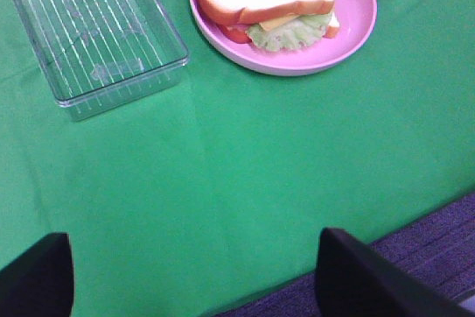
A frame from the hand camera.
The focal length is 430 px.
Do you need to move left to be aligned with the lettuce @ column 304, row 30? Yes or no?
no

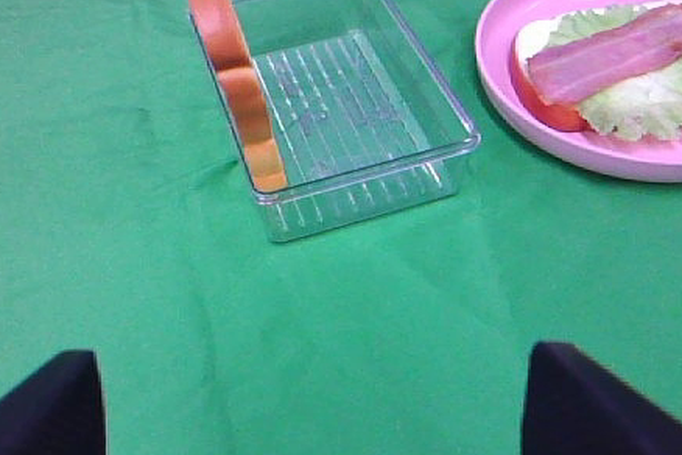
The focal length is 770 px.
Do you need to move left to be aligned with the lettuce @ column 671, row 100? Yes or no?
no

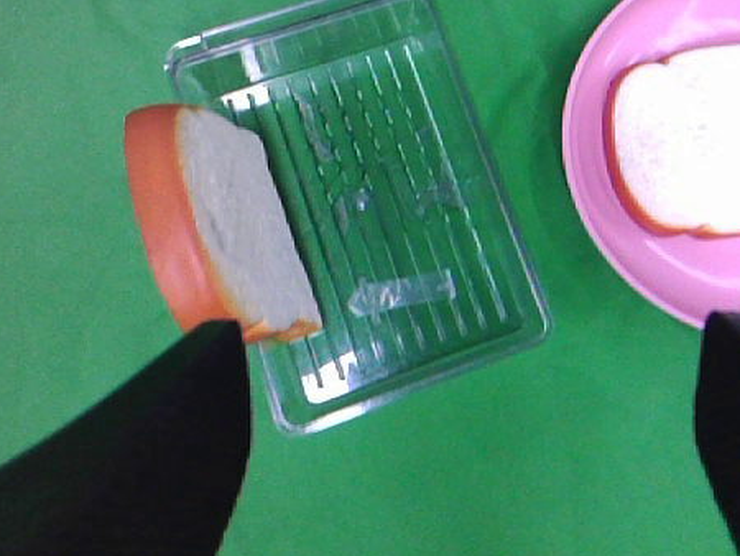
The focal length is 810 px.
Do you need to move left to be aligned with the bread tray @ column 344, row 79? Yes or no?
yes

